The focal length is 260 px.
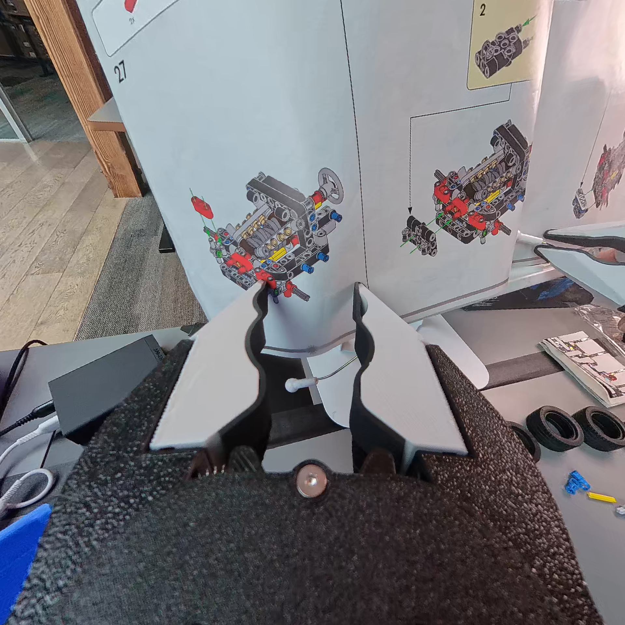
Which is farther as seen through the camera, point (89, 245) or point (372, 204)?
point (89, 245)

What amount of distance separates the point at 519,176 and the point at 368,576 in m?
0.211

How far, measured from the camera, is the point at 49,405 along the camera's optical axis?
0.255 m

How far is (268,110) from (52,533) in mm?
143

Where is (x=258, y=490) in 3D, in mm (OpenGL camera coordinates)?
(-10, -34, -50)

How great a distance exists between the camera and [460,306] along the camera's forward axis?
175 millimetres

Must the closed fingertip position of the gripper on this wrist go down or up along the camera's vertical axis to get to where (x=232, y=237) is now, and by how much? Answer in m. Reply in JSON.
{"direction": "up", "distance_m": 0.025}

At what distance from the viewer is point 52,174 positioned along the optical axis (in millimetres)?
2121

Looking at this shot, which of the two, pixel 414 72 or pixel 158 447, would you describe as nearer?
pixel 158 447

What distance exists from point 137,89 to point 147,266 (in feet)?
5.233

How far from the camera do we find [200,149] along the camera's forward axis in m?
0.124

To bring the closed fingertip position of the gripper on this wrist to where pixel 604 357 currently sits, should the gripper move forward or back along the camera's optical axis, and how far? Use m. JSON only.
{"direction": "forward", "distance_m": 0.215}

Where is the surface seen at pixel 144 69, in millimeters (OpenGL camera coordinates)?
(-75, 109, -117)

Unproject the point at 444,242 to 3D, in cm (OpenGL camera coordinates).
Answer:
(7.9, 4.2, -15.7)

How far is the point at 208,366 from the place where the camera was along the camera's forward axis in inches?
3.26

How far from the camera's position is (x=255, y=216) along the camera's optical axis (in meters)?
0.130

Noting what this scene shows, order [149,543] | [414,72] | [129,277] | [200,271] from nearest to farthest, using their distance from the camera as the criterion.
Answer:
[149,543]
[414,72]
[200,271]
[129,277]

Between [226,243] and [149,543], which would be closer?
[149,543]

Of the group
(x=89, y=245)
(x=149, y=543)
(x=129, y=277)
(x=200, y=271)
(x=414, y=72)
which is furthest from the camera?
(x=89, y=245)

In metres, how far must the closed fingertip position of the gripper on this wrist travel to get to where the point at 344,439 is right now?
0.195

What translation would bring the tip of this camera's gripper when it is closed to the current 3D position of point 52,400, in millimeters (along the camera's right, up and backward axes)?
(-249, -99, -98)

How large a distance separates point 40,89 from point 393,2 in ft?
20.470

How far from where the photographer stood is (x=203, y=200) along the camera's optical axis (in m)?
0.134

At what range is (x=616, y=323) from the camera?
40.6 centimetres

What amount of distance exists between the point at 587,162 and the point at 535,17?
0.395 feet

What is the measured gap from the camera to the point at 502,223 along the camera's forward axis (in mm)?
169

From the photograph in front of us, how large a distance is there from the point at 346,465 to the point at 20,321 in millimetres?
1574
